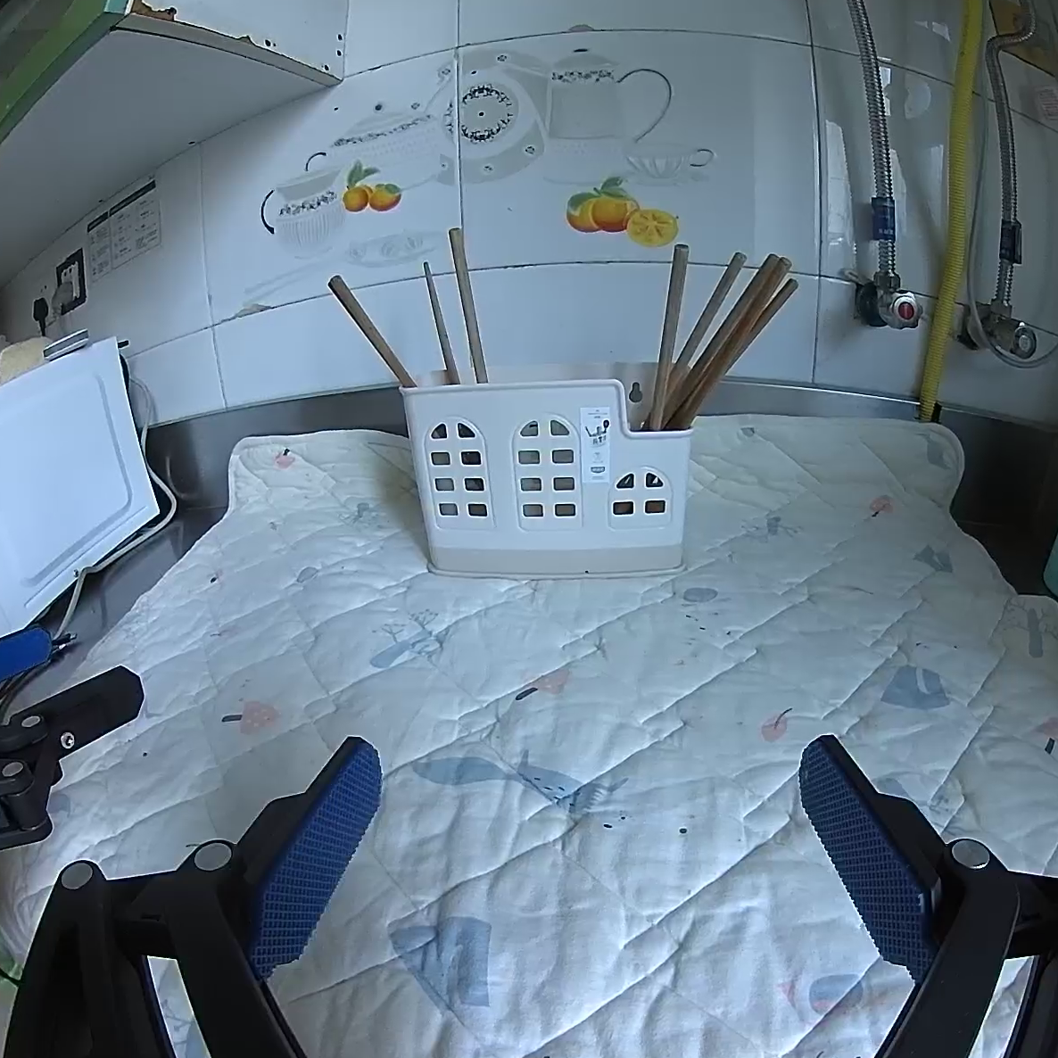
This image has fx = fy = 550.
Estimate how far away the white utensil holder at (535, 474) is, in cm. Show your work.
Actual size ≈ 18.7 cm
Opposite edges: (416, 475), (687, 467)
Size in pixels = √((687 − 416)² + (475 − 467)²) = 271 px
Distance = focal length × actual size / size in pixels = 550 × 18.7 / 271 = 38.0 cm
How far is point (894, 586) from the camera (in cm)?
37.0
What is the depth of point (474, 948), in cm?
17.3
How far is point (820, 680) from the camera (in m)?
0.293
